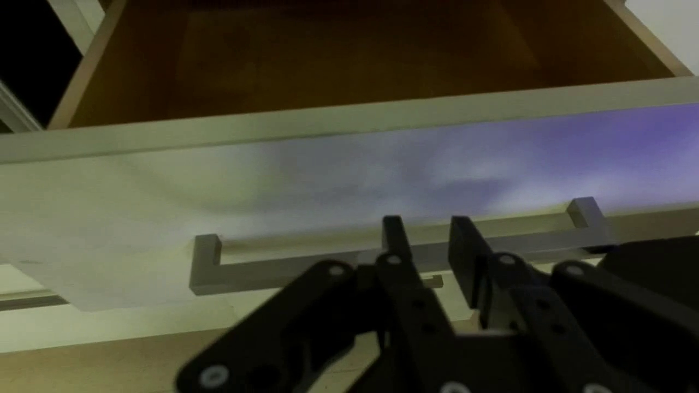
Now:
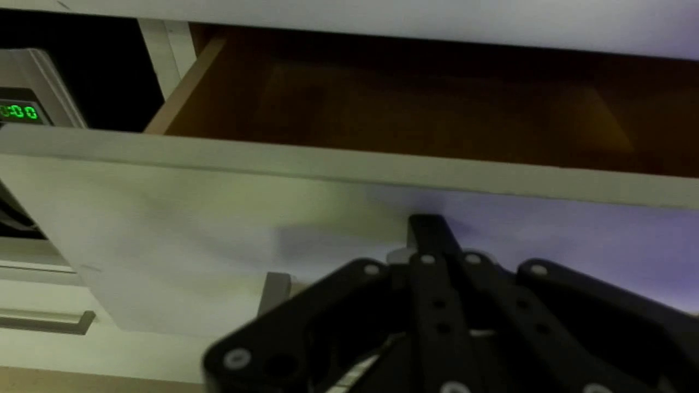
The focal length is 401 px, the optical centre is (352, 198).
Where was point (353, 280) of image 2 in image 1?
on the gripper
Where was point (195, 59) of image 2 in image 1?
[103, 14]
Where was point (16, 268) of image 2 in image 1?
out of view
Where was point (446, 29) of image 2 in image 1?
out of view
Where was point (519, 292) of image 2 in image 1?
on the gripper
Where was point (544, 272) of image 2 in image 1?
on the gripper
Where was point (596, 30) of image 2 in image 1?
out of view
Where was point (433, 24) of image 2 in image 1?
out of view
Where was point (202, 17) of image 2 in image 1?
out of view
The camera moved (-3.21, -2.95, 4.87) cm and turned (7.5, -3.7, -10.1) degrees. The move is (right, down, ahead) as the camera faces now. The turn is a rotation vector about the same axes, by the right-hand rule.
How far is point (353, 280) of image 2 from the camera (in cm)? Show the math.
Match in image 1: it moves with the camera, so can't triangulate
Depth ≈ 11.4 cm
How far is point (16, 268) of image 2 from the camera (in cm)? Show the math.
Match in image 1: out of view, so can't triangulate
Depth ≈ 54.2 cm
